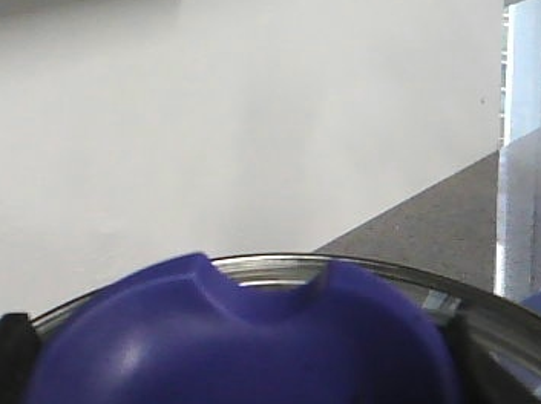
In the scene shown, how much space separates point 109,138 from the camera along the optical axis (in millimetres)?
492

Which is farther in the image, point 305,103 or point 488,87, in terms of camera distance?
point 488,87

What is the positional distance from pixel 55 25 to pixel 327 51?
24.3 centimetres

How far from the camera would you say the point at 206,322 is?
106mm

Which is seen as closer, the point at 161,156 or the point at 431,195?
the point at 161,156

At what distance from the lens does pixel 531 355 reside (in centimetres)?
17.9

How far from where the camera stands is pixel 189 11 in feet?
1.666

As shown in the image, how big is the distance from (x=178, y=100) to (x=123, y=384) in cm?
43.5

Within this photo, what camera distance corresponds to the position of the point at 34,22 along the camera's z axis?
434mm

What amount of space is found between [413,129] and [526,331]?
55.6 centimetres

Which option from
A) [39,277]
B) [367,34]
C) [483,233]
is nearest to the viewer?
[39,277]

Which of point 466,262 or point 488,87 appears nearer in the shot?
point 466,262

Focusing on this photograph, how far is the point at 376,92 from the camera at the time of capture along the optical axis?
669mm

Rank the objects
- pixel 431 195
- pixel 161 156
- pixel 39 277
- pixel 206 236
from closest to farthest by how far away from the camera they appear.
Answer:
pixel 39 277 < pixel 161 156 < pixel 206 236 < pixel 431 195

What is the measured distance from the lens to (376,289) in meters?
0.105

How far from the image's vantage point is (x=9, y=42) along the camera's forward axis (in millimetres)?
427

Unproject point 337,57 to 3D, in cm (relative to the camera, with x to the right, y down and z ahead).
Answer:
(5.6, -12.0, 62.1)

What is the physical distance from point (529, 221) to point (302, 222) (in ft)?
0.685

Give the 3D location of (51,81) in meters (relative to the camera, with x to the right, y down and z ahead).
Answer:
(-0.134, -0.073, 0.452)

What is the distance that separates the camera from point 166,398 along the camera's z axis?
99 millimetres

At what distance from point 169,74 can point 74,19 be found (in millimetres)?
82

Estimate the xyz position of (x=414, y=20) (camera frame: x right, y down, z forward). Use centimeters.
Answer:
(12.9, -16.3, 67.6)
